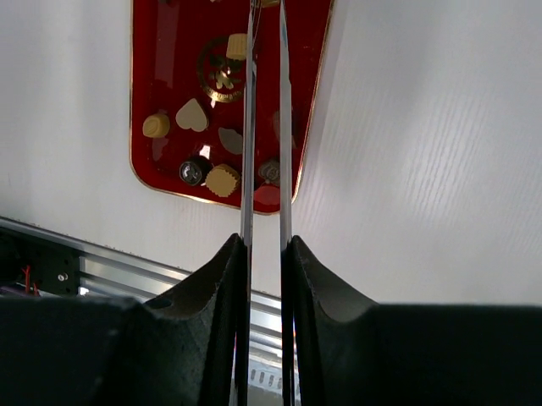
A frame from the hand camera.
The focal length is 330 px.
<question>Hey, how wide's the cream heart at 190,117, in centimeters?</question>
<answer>Looks like 2.8 centimeters.</answer>
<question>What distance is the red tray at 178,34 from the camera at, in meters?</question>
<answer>The camera is 0.291 meters from the red tray at 178,34.</answer>
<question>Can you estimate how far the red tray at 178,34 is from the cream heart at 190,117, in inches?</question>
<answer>Best guess: 2.9 inches.</answer>
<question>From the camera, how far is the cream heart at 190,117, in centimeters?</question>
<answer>The cream heart at 190,117 sits about 29.8 centimeters away.</answer>
